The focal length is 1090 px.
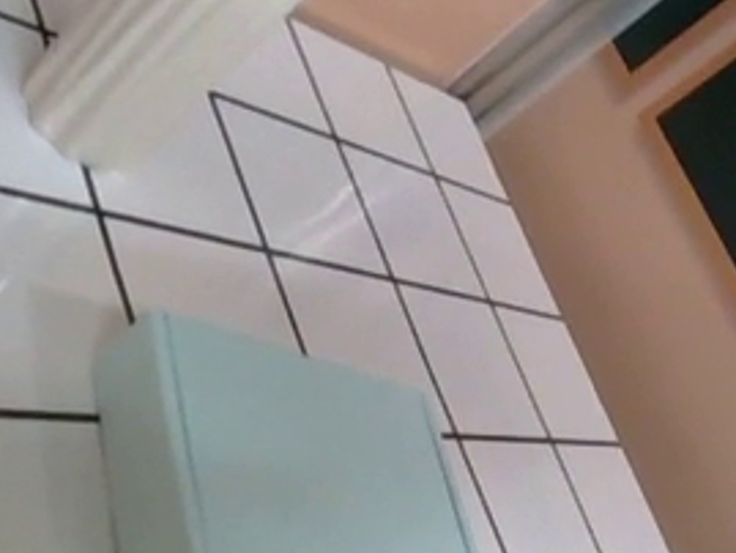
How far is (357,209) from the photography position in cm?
63.5

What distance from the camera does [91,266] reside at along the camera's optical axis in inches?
17.59

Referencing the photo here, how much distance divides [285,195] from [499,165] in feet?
1.118

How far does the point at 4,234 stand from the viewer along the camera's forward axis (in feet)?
1.387

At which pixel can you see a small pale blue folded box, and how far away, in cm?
(283, 480), 39.1 cm

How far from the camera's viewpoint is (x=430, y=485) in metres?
0.454

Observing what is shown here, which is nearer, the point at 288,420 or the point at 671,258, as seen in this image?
the point at 288,420

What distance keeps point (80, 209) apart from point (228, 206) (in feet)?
0.308

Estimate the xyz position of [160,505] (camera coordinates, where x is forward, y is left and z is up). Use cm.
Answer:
(36.0, 6.9, -7.7)

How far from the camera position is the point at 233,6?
42.6cm

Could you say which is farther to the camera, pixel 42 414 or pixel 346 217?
pixel 346 217

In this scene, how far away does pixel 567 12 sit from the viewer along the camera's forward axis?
0.851 metres

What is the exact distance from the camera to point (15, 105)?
469 mm

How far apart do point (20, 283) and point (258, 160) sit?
199 millimetres

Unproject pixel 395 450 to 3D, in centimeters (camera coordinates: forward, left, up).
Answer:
(45.0, -1.2, -7.3)

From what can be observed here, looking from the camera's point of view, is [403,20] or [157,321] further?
[403,20]

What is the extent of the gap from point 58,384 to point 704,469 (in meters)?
0.499

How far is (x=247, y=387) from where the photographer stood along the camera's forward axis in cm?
40.5
